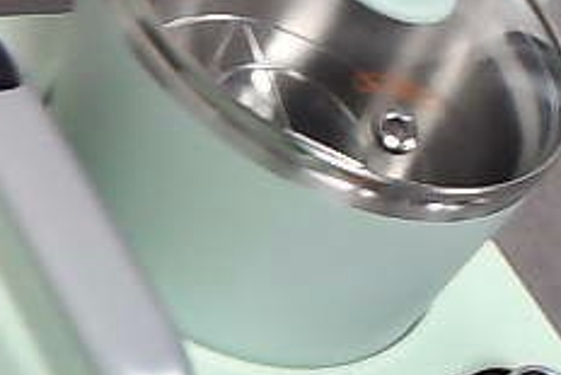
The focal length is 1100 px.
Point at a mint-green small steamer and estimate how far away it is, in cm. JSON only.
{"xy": [330, 160], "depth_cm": 29.4}
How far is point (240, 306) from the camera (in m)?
0.335
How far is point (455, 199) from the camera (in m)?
0.317
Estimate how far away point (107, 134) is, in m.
0.316
